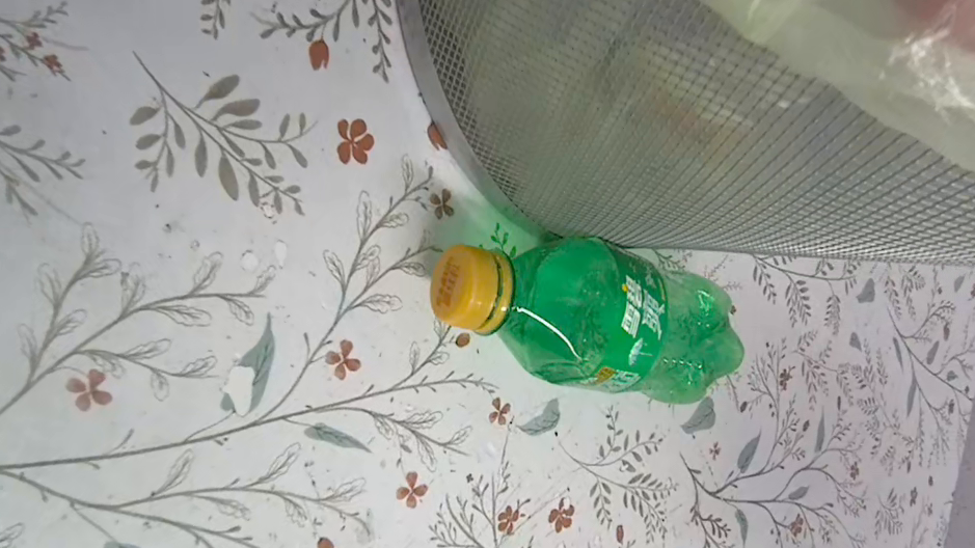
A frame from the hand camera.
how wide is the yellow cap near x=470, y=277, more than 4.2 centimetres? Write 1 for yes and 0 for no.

0

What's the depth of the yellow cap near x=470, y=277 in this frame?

25.8 centimetres

